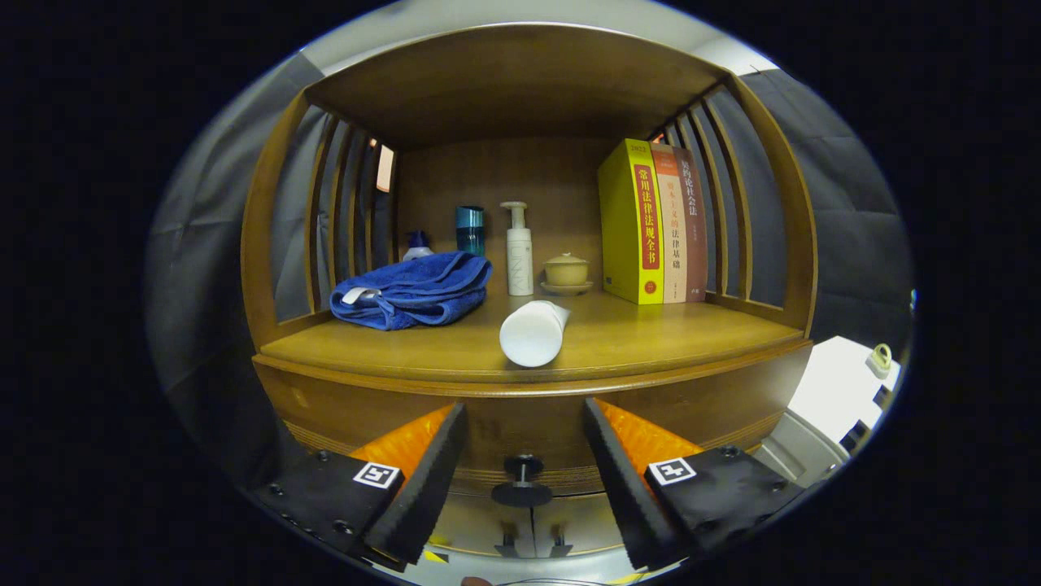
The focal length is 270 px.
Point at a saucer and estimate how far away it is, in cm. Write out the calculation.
Location: (565, 290)
Opposite edges: (544, 288), (590, 287)
Apparent size = √((590 − 544)² + (288 − 287)²) = 46 px
Actual size ≈ 7.9 cm
Depth = focal length × actual size ÷ apparent size = 270 × 7.9 ÷ 46 = 46.4 cm
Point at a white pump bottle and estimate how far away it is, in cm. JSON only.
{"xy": [518, 234], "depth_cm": 46.6}
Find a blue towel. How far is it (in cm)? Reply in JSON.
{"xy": [424, 290], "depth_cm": 26.7}
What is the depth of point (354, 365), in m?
0.16
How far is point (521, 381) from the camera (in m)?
0.16
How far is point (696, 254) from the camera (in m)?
0.33
